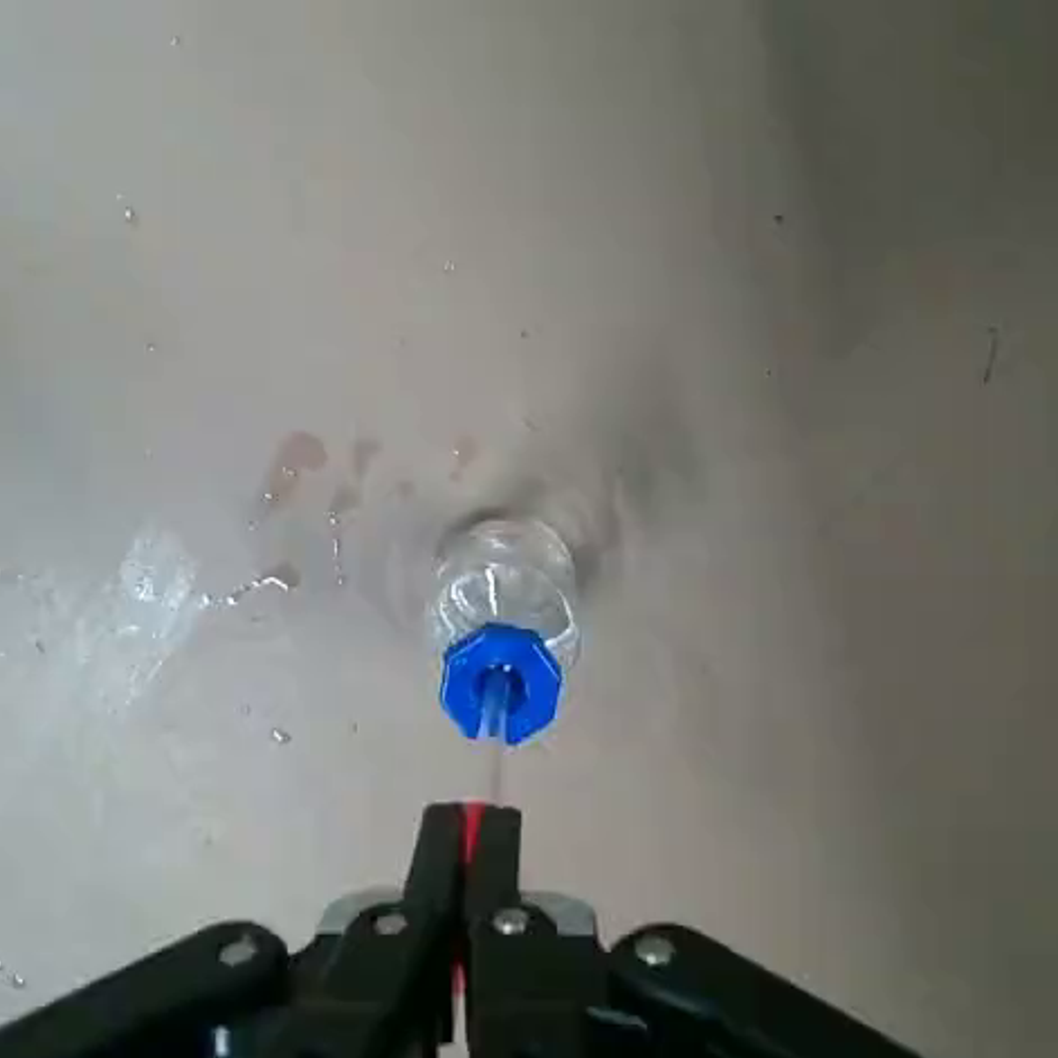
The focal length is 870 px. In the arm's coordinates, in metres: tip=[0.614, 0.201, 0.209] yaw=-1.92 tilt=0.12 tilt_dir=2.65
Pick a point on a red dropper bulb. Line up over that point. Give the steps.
Red dropper bulb: pixel (470, 827)
Going straight down, the gripper lands at: (501, 656)
Gap right in the picture ≈ 0.001 m
Gap up in the picture ≈ 0.013 m (as if seen from straight overhead; perspective puts the point's pixel below the landing spot)
Picture right, in the arm's axes = (cos(yaw), sin(yaw)) = (cos(-1.92), sin(-1.92)) = (-0.342, -0.940)
Picture up, in the arm's axes = (-sin(yaw), cos(yaw)) = (0.940, -0.342)
Move = gap right × picture right + gap up × picture up = 0.001 × (-0.342, -0.940) + 0.013 × (0.940, -0.342) = (0.012, -0.005) m
Target = tip + move = (0.614, 0.201) + (0.012, -0.005) = (0.626, 0.196) m
Length of the move = √(0.012² + (-0.005)²) = 0.013 m
Lined up before moving (within 0.02 m)? 0.013 < 0.02, so yes
